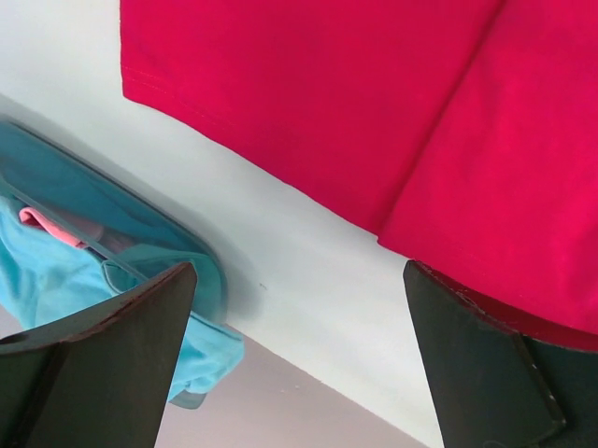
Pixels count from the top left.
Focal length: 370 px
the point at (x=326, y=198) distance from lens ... 23.1 cm
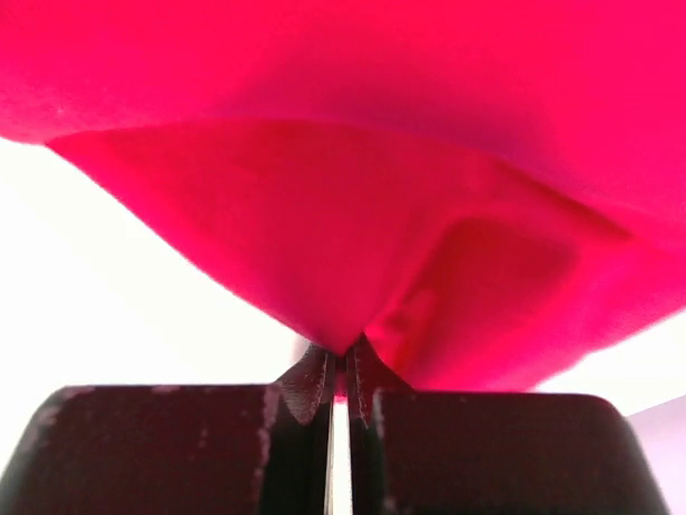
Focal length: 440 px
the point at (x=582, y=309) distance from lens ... 13.2 cm
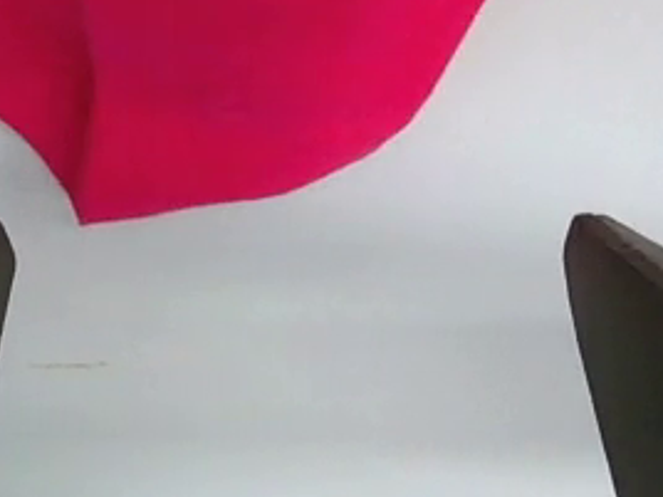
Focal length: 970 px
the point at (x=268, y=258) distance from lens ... 30.4 cm
